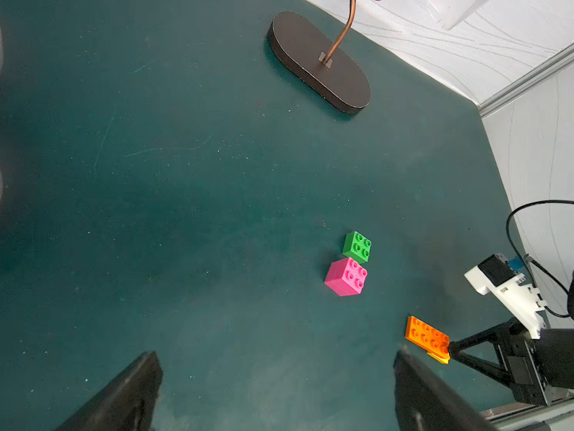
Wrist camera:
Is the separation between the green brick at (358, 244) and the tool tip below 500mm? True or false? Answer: true
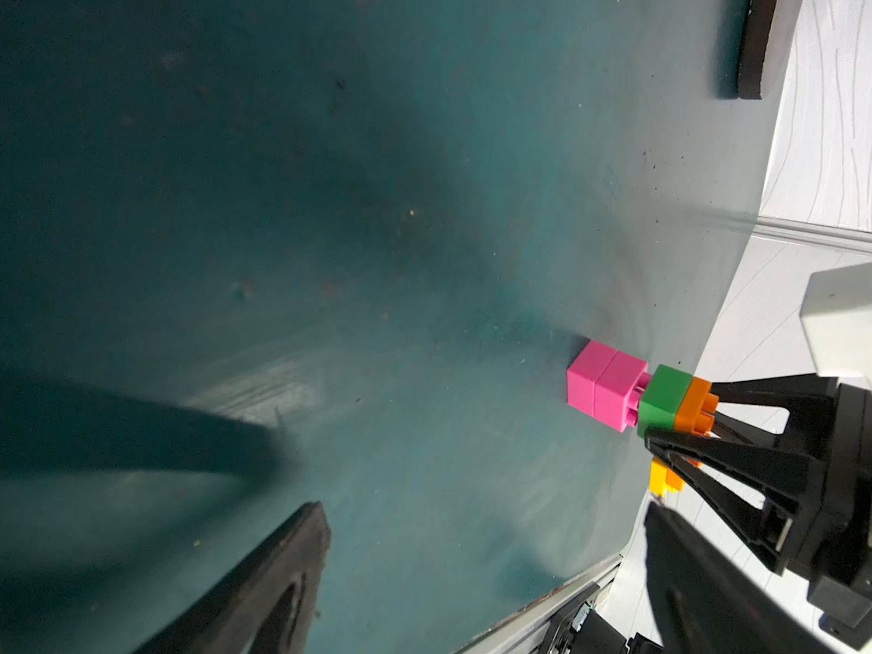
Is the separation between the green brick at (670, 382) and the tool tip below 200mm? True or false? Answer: true
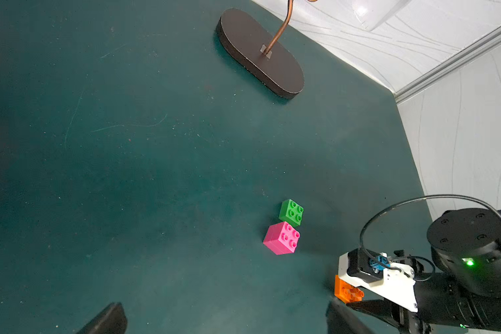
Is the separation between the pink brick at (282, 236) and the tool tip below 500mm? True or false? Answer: true
